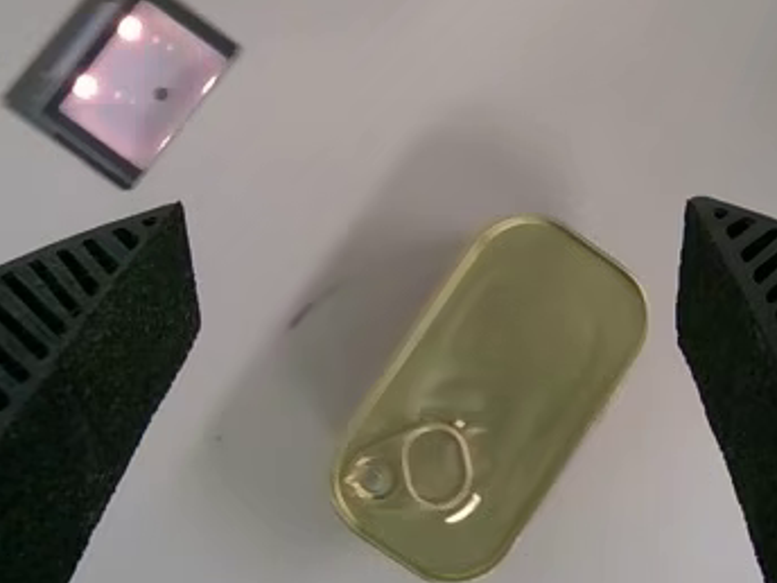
<question>Before I pick it up, is the gold-lidded can wider than 9cm?</question>
<answer>Nope.</answer>
<question>In the real world, how long is the gold-lidded can? Roughly is fine.</question>
<answer>11cm.</answer>
<question>what depth is the gold-lidded can at
Roughly is fine.</question>
<answer>26cm.</answer>
